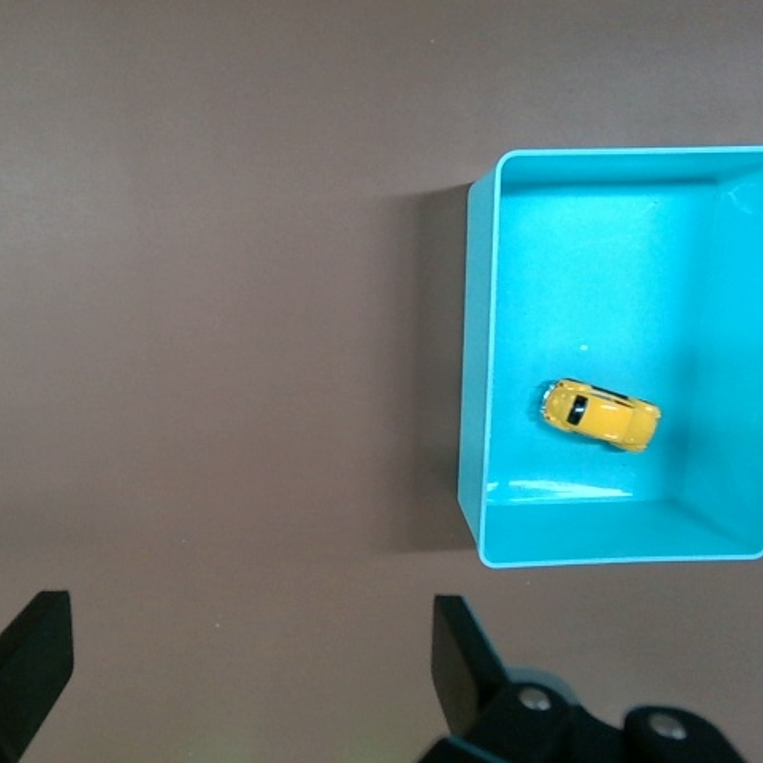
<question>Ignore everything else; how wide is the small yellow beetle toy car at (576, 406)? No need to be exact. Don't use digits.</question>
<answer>five centimetres</answer>
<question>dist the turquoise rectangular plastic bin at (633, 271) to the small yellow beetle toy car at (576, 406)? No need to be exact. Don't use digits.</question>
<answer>thirteen centimetres</answer>
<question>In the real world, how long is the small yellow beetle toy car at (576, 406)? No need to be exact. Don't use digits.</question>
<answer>eleven centimetres</answer>
